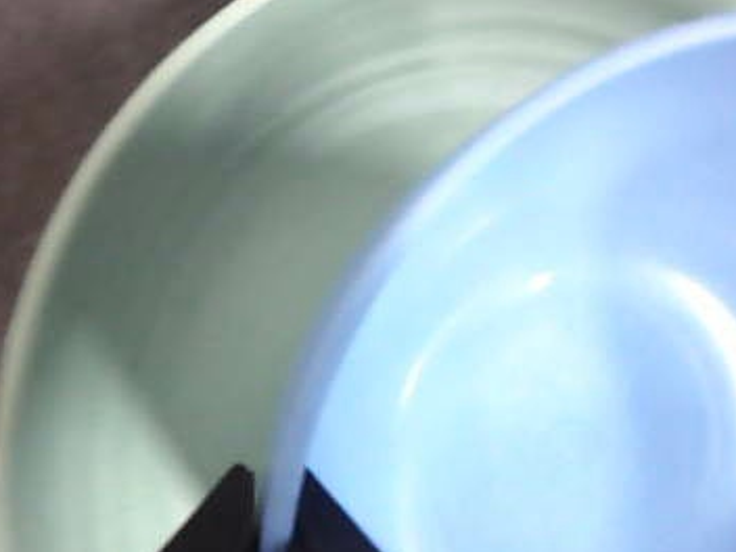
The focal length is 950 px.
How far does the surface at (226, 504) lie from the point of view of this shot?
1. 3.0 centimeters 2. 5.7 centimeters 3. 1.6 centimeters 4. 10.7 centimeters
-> 4. 10.7 centimeters
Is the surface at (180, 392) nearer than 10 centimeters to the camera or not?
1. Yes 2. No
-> 2. No
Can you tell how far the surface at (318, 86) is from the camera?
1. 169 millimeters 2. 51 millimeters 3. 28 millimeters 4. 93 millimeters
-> 1. 169 millimeters
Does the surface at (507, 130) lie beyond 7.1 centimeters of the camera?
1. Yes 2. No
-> 1. Yes
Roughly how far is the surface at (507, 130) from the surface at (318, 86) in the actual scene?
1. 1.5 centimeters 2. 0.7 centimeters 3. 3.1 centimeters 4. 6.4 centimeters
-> 4. 6.4 centimeters
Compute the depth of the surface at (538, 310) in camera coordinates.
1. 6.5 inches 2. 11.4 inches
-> 1. 6.5 inches
